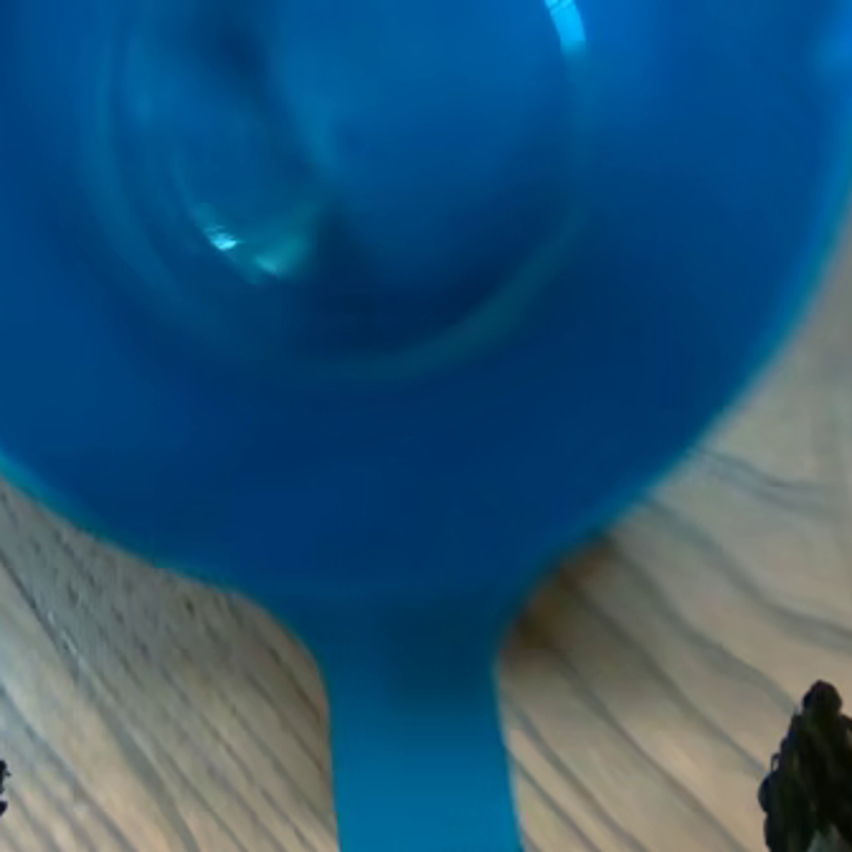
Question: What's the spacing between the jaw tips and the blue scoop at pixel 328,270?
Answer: 2.6 in

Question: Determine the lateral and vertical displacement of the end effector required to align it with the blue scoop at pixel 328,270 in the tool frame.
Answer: left: 0.4 in and up: 1.7 in

